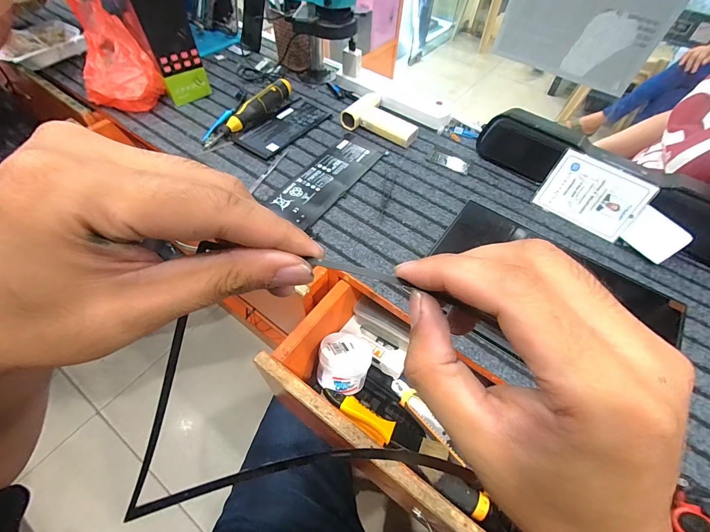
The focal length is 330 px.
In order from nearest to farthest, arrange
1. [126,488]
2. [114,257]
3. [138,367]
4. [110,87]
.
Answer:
[114,257] → [110,87] → [126,488] → [138,367]

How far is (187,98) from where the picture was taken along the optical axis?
67.5 cm

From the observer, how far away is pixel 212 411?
107.1 cm

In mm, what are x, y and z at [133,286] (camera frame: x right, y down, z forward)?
(-74, 7, 112)

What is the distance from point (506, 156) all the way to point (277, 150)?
0.408 metres

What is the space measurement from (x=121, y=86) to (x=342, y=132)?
401 millimetres

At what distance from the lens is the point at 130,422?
105.1 cm

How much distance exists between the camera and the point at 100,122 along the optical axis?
673 mm

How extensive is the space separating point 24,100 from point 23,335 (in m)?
1.154

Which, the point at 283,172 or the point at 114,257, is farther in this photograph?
the point at 283,172

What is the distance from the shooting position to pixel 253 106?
0.635m

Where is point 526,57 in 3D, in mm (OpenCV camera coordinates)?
(287, -349, 558)

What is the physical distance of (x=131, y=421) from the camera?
3.461 feet

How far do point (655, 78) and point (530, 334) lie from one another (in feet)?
6.990

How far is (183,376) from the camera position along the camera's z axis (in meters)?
1.119

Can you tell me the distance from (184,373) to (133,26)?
0.968 meters

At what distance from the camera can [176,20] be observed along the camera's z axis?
582 mm

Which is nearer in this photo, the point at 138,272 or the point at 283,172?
the point at 138,272

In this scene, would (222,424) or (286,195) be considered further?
(222,424)

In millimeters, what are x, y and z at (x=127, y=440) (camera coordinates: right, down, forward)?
(-700, 539, 1025)

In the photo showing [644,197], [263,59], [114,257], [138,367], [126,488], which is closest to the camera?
[114,257]

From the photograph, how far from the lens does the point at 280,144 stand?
24.07 inches
